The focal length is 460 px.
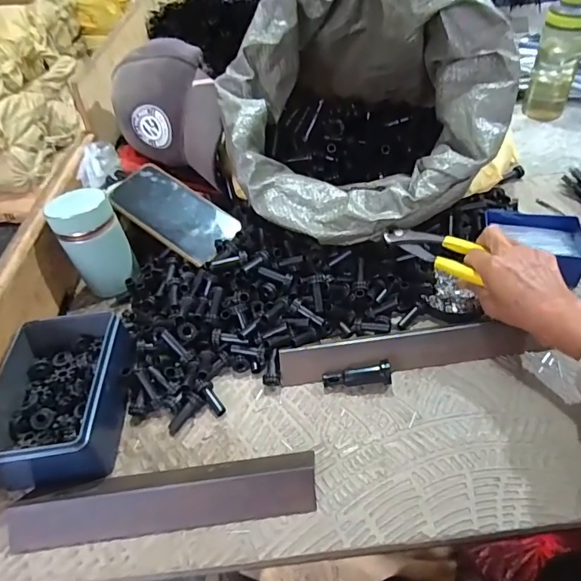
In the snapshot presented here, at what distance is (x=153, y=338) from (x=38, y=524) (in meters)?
0.181

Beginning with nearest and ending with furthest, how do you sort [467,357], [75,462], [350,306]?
1. [75,462]
2. [467,357]
3. [350,306]

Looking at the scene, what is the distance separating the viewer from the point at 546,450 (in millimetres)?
373

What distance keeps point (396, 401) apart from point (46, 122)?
2572 millimetres

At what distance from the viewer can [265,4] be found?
0.522m

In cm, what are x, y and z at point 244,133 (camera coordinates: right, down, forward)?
(-4.9, -17.0, 49.8)

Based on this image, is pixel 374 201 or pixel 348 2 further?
pixel 348 2

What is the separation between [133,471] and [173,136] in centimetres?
41.7

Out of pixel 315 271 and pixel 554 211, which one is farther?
pixel 554 211

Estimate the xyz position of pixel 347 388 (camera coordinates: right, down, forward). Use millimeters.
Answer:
(57, 97, 443)

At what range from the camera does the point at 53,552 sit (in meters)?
0.378

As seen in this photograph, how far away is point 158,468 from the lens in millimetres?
416

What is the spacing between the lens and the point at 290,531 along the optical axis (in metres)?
0.361

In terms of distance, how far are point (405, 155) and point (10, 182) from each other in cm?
210.3

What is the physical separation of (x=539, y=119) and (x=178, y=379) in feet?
2.529

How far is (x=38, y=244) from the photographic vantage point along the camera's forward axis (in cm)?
53.3

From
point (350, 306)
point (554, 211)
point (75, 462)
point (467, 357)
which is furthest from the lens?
point (554, 211)

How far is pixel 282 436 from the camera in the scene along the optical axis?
418 millimetres

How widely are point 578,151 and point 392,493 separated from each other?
0.649 metres

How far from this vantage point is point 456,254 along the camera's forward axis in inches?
18.29

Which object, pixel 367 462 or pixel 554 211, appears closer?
pixel 367 462

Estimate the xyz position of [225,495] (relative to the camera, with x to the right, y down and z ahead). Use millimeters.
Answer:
(-51, 163, 369)

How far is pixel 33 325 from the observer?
1.586ft
